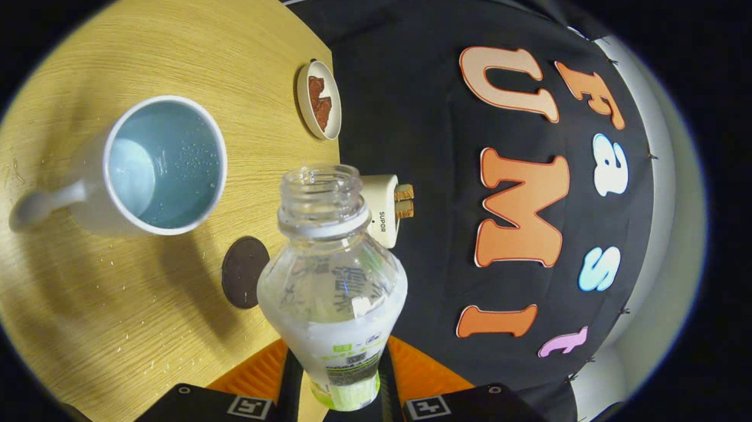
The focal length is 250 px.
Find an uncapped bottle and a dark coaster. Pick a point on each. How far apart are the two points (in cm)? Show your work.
Uncapped bottle: pixel (336, 285), depth ≈ 8.0 cm
Dark coaster: pixel (242, 272), depth ≈ 29.8 cm
Offset across the image ≈ 13.1 cm
Depth offset = 29.8 - 8.0 = 21.8 cm
Straight-line distance = sqrt(offset across the image^2 + depth offset^2) = sqrt(13.1^2 + 21.8^2) = 25.4 cm
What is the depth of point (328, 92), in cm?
52.5
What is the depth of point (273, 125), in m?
0.377
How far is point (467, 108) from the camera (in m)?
0.530
